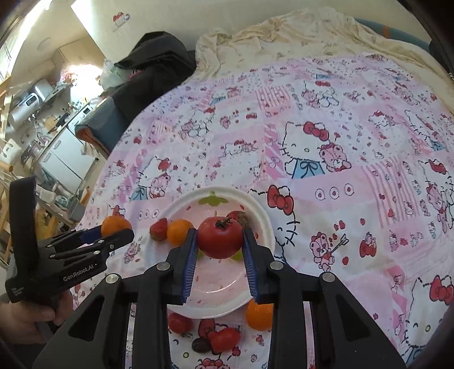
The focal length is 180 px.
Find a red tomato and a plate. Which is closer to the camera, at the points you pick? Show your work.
Red tomato: at (220, 238), depth ≈ 10.2 cm
Plate: at (215, 283), depth ≈ 21.5 cm
Depths: 10.2 < 21.5
Closer to the camera: red tomato
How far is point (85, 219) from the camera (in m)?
0.380
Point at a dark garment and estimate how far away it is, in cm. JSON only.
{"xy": [153, 65], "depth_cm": 81.3}
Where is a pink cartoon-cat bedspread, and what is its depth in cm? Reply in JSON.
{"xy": [340, 141], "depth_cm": 23.7}
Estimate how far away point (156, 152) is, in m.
0.428
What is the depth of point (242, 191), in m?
0.256
